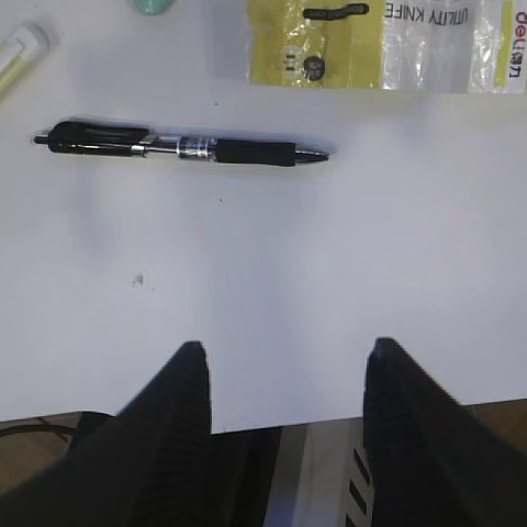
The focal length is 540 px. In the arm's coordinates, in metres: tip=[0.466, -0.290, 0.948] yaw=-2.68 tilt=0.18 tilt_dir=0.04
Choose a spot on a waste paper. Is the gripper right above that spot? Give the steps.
Waste paper: at (407, 45)
Where the gripper would land: (329, 188)
Offset right in the picture ~ 0.031 m
Offset up in the picture ~ 0.065 m
Picture right, in the arm's axes = (cos(yaw), sin(yaw)) = (cos(-2.68), sin(-2.68)) = (-0.895, -0.445)
Picture up, in the arm's axes = (-sin(yaw), cos(yaw)) = (0.445, -0.895)
Move = offset right * picture right + offset up * picture up = 0.031 * (-0.895, -0.445) + 0.065 * (0.445, -0.895) = (0.001, -0.072) m
Target = tip + move = (0.466, -0.290) + (0.001, -0.072) = (0.467, -0.362) m
Distance to move = sqrt(0.001**2 + (-0.072)**2) = 0.072 m
Lined up (within 0.02 m)? 0.072 >= 0.02, so no
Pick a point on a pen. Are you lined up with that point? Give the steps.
Pen: at (182, 146)
Where the gripper would land: (329, 188)
Offset right in the picture ~ -0.071 m
Offset up in the picture ~ 0.020 m
Picture right, in the arm's axes = (cos(yaw), sin(yaw)) = (cos(-2.68), sin(-2.68)) = (-0.895, -0.445)
Picture up, in the arm's axes = (-sin(yaw), cos(yaw)) = (0.445, -0.895)
Move = offset right * picture right + offset up * picture up = -0.071 * (-0.895, -0.445) + 0.020 * (0.445, -0.895) = (0.072, 0.014) m
Target = tip + move = (0.466, -0.290) + (0.072, 0.014) = (0.538, -0.276) m
Distance to move = sqrt(0.072**2 + 0.014**2) = 0.073 m
Lined up (within 0.02 m)? 0.073 >= 0.02, so no
